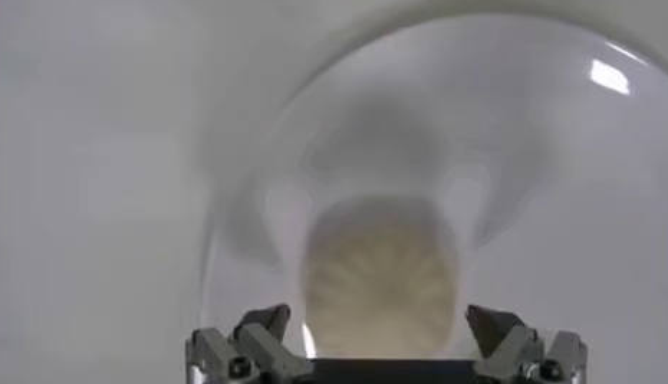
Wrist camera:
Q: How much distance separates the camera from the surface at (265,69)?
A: 265 millimetres
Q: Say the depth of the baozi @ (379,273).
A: 260 millimetres
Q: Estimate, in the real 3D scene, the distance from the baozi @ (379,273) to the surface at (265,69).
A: 130 millimetres
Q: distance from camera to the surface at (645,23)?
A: 268 millimetres
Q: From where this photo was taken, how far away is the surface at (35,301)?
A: 262 millimetres
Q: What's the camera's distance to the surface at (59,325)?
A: 261 millimetres
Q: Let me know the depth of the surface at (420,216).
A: 261 millimetres
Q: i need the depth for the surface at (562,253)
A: 261 millimetres
